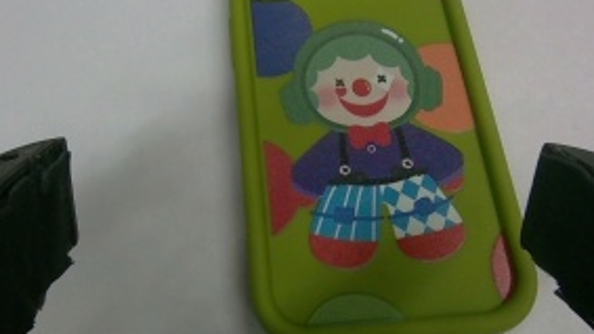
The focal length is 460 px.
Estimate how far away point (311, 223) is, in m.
0.127
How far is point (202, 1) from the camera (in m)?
0.167
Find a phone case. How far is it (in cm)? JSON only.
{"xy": [391, 263], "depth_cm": 12.3}
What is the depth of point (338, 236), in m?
0.126
